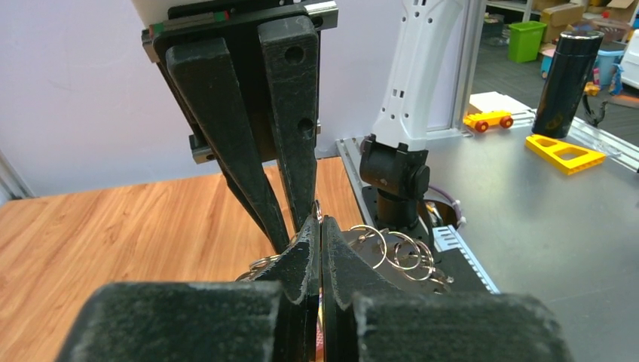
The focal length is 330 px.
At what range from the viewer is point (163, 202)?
0.627m

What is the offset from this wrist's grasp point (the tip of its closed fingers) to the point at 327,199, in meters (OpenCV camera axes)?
(0.005, 0.011, 0.445)

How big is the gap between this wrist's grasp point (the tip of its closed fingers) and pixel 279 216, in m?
0.023

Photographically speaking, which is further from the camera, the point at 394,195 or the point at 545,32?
the point at 545,32

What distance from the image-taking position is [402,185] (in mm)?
433

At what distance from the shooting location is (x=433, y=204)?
1.844ft

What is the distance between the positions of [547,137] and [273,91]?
74.4 cm

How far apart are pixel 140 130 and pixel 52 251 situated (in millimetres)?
287

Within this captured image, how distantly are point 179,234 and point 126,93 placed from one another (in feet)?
1.086

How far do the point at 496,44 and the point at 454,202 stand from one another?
4.784 meters

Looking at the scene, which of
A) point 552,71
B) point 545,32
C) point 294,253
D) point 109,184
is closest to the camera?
point 294,253

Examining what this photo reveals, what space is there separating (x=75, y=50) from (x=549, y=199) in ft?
2.919

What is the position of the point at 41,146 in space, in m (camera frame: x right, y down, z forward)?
(-0.606, -0.079, 0.686)

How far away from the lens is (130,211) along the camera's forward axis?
2.001ft

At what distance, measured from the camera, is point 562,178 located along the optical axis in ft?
1.932

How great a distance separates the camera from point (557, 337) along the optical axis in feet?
0.102

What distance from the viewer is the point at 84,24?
581 mm

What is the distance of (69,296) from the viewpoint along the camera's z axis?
45.5cm

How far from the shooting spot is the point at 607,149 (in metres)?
0.648

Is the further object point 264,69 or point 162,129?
point 162,129

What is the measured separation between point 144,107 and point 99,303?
755 mm

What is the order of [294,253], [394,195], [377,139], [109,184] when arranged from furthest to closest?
[109,184] → [394,195] → [377,139] → [294,253]

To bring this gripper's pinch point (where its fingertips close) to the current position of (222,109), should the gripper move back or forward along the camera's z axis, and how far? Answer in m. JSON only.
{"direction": "back", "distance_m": 0.019}

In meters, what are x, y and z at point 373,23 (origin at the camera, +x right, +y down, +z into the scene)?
(0.096, -0.322, 0.653)

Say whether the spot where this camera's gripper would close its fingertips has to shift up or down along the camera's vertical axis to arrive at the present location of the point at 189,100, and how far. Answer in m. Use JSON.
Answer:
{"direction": "up", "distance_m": 0.049}

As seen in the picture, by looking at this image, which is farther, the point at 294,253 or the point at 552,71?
the point at 552,71

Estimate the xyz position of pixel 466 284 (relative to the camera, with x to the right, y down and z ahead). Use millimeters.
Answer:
(180, 129, 416)
